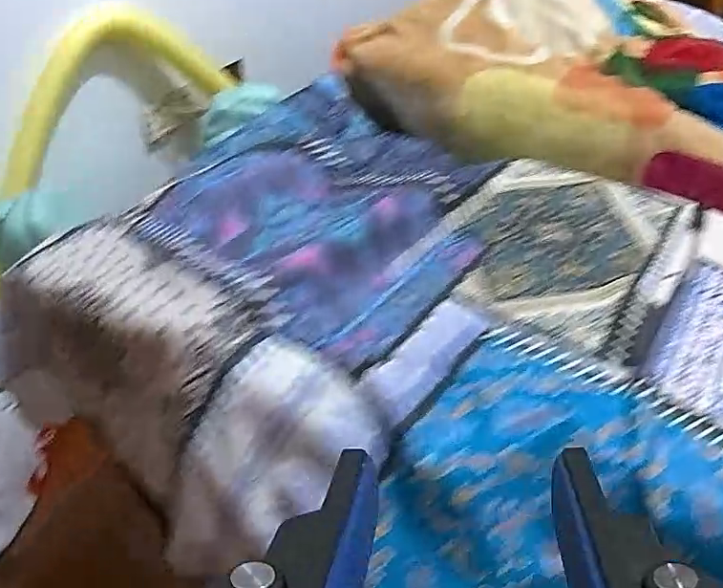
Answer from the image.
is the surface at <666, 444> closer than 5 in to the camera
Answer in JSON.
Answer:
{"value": false}
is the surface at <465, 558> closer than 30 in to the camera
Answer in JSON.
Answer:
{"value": true}
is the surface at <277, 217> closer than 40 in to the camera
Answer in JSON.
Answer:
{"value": true}
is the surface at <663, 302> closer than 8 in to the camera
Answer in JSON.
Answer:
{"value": false}
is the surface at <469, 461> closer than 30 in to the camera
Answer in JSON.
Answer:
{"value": true}
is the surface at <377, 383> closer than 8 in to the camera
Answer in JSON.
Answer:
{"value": false}
